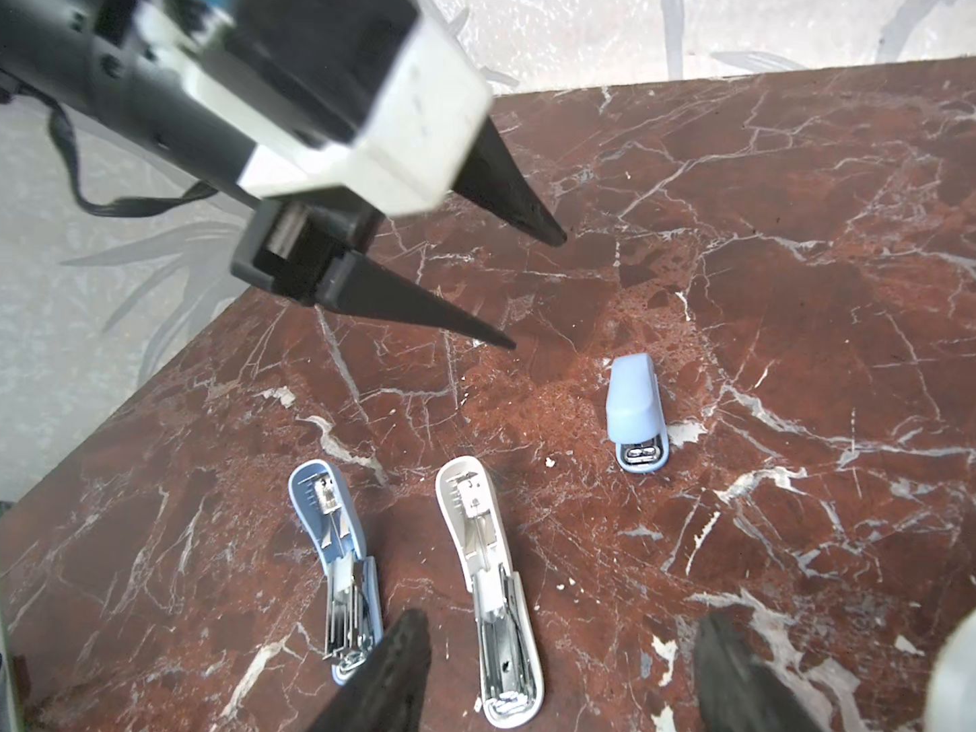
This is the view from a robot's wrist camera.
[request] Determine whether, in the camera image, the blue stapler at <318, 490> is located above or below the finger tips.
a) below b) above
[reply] b
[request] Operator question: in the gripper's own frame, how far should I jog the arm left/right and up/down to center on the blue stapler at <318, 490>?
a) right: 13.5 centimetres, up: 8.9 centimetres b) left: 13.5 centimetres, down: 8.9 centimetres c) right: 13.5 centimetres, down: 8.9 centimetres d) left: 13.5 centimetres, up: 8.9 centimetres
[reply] b
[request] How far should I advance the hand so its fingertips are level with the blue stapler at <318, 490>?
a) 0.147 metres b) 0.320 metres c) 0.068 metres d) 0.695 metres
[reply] a
